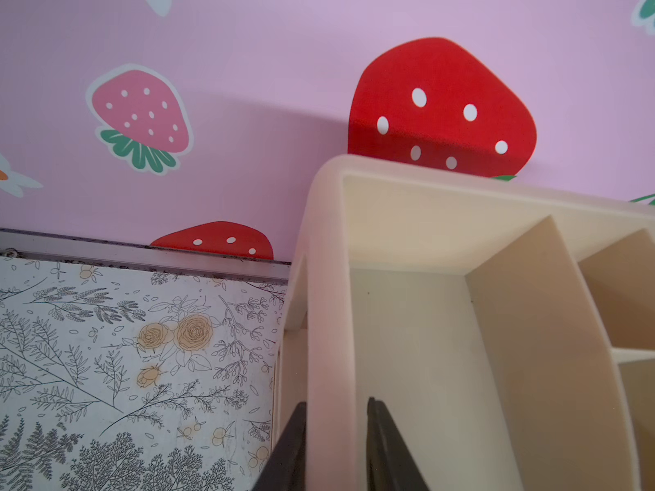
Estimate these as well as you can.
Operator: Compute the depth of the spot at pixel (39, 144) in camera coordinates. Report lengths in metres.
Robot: 0.249
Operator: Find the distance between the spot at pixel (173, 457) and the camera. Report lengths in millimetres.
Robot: 260
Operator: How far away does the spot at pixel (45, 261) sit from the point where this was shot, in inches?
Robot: 12.8
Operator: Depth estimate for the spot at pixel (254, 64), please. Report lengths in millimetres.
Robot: 194
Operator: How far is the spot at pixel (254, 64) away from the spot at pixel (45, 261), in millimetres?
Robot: 323
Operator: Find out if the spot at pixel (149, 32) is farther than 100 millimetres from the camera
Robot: Yes
